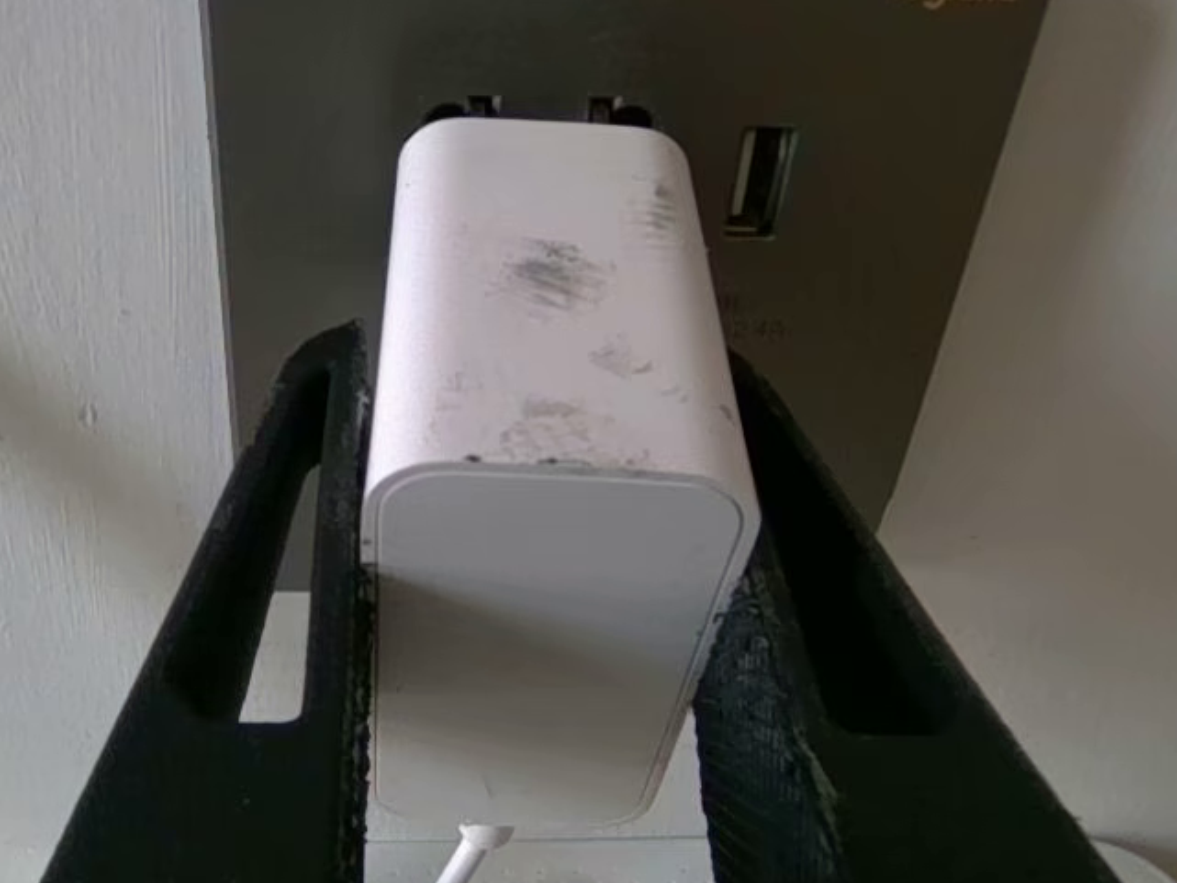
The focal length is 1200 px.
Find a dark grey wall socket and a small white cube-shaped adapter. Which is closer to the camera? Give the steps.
Dark grey wall socket: at (807, 33), depth ≈ 12.3 cm
Small white cube-shaped adapter: at (562, 516), depth ≈ 9.2 cm
Depths: 9.2 < 12.3
Answer: small white cube-shaped adapter
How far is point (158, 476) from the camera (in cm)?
16.3
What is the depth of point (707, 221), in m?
0.135
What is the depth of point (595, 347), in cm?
9.8
